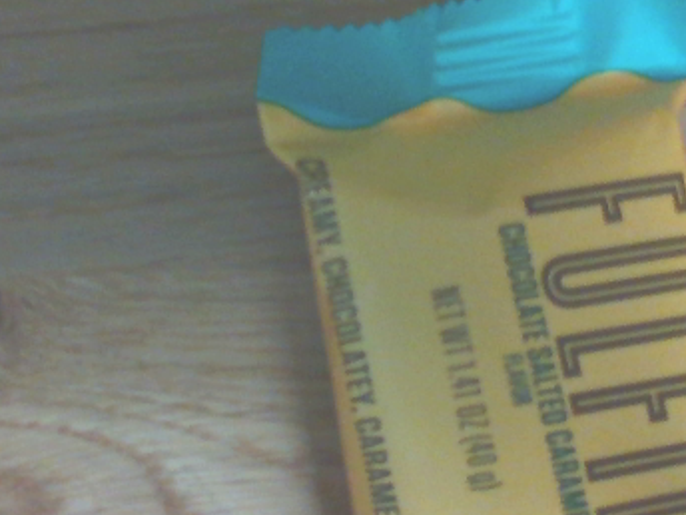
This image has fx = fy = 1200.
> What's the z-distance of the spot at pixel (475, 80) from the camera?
about 153 millimeters
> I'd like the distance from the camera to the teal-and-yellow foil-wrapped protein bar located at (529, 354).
about 146 millimeters
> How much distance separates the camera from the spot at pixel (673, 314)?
about 150 millimeters
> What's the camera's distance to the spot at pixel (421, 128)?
about 152 millimeters
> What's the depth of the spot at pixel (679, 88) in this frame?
about 153 millimeters
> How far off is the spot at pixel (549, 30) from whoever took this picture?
about 152 millimeters
